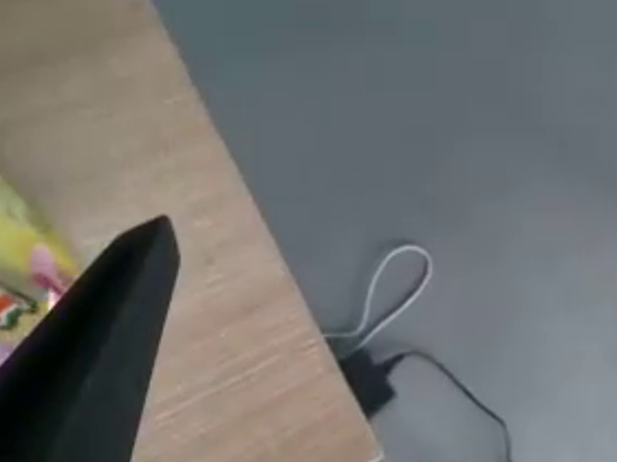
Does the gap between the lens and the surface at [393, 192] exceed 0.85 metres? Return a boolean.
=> true
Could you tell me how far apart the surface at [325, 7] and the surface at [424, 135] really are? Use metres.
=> around 0.278 metres
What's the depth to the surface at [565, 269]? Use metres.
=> around 1.211 metres
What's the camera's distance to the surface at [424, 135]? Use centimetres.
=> around 122.1 centimetres
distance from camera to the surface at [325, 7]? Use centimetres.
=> around 125.1 centimetres
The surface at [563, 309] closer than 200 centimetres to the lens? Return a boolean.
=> true
